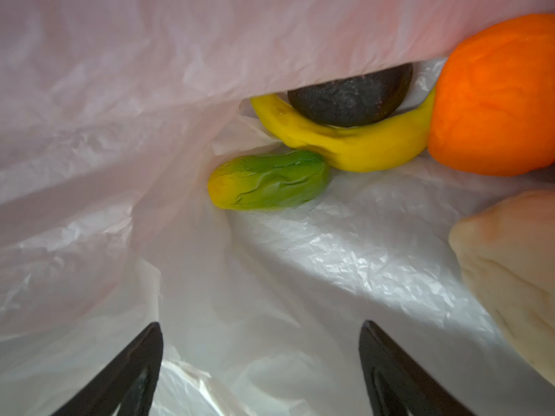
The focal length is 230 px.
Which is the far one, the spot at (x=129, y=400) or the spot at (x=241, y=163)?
The spot at (x=241, y=163)
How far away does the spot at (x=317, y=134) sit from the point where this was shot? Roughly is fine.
Approx. 18 centimeters
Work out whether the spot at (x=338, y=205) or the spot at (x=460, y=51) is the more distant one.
The spot at (x=338, y=205)
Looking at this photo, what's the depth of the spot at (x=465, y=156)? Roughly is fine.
Approx. 14 centimeters
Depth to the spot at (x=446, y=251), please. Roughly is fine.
Approx. 17 centimeters
